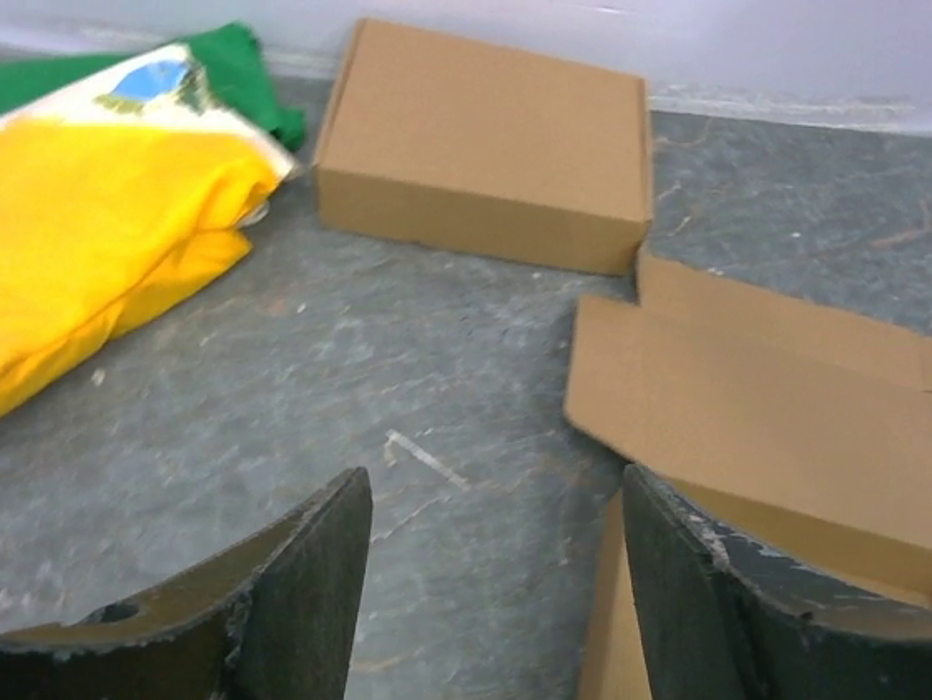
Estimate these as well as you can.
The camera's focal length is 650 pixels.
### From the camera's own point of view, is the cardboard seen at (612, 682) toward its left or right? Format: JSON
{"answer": "right"}

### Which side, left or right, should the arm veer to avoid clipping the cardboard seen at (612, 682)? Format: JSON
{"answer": "left"}

